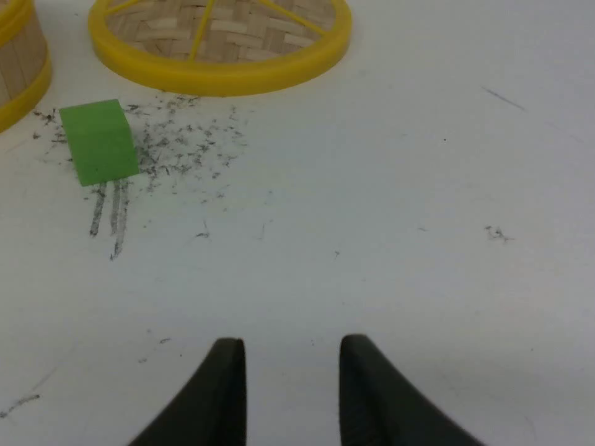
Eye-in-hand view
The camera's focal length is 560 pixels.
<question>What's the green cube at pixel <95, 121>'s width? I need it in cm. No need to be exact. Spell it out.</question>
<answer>three centimetres</answer>
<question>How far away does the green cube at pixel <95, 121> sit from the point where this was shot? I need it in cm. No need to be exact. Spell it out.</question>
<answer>thirty-one centimetres</answer>
